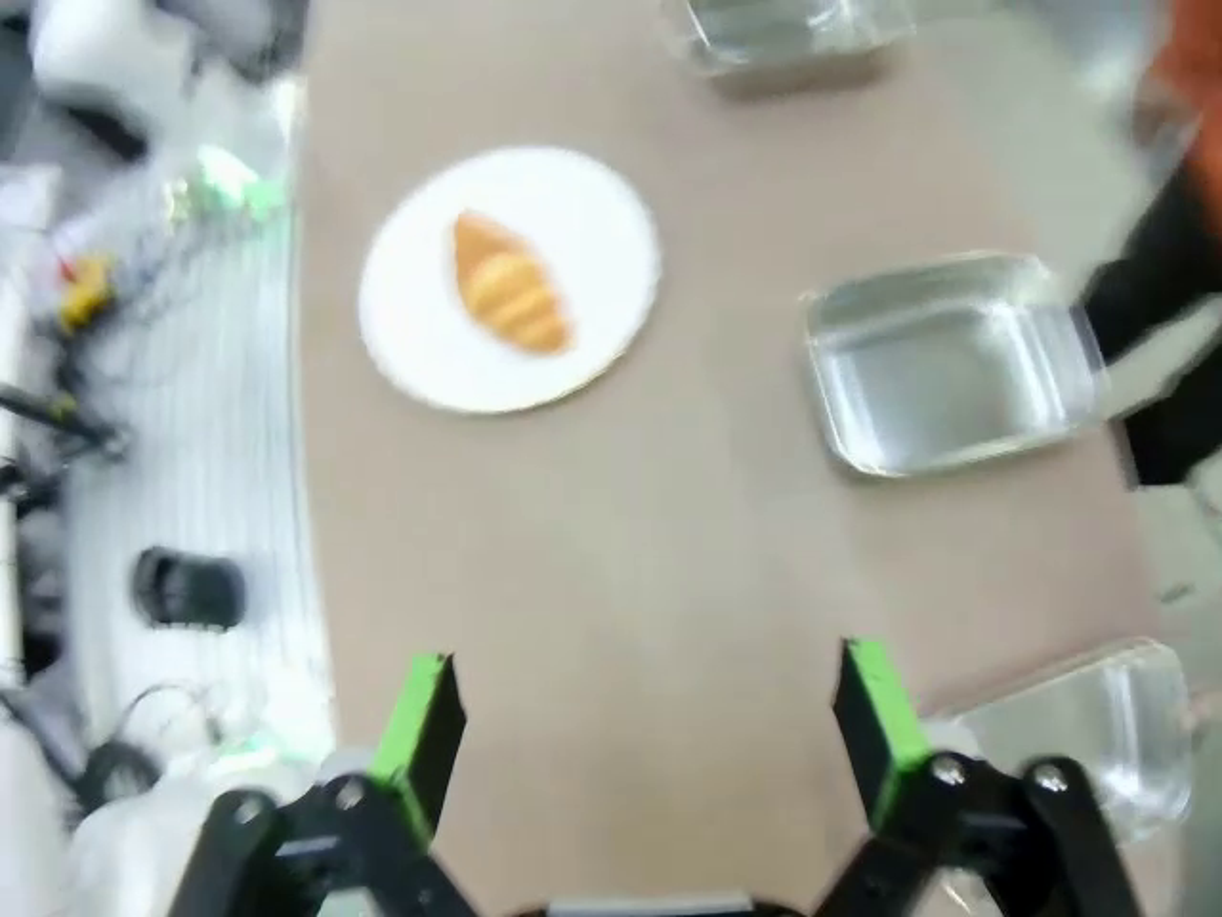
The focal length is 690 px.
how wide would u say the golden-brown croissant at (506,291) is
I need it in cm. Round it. 6 cm
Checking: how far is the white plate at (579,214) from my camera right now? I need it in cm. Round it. 50 cm
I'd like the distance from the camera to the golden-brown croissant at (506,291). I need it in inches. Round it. 18 in
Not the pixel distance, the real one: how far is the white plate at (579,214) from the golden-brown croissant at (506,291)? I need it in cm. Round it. 10 cm
